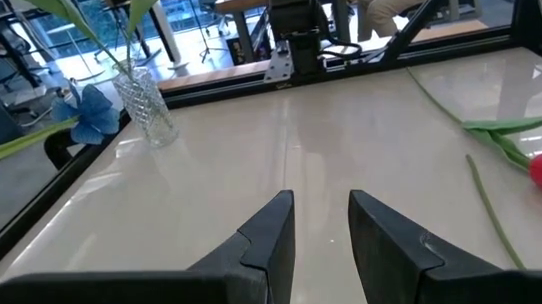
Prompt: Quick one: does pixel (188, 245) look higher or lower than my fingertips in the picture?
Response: Lower.

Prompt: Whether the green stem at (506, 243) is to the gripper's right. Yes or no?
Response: Yes.

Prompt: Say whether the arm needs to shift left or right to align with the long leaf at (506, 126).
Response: right

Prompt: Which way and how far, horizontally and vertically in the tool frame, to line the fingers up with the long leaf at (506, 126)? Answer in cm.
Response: right 20.6, down 3.3

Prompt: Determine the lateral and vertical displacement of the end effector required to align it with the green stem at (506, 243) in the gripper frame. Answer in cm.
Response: right 15.8, down 9.9

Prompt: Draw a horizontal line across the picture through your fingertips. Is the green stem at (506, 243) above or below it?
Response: Below.

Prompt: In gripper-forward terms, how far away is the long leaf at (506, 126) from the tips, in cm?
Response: 21.7

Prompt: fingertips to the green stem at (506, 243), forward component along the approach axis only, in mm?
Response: 116

